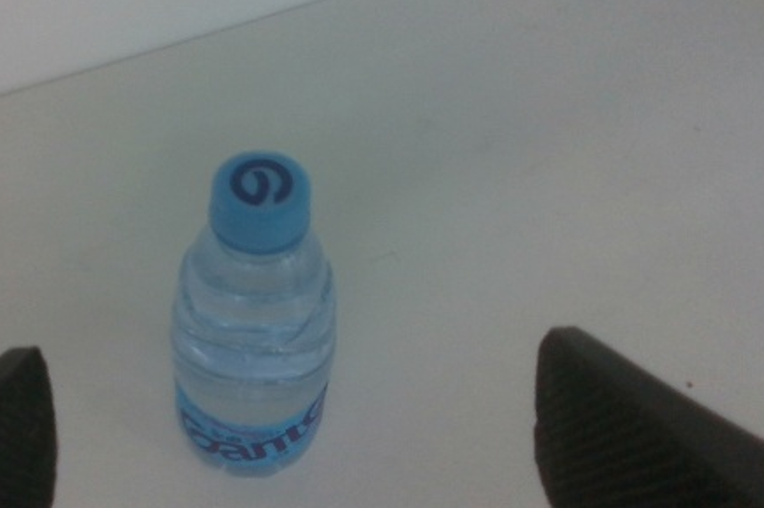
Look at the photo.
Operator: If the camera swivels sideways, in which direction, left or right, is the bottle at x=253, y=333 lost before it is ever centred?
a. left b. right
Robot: b
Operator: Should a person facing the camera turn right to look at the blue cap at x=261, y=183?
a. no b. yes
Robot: b
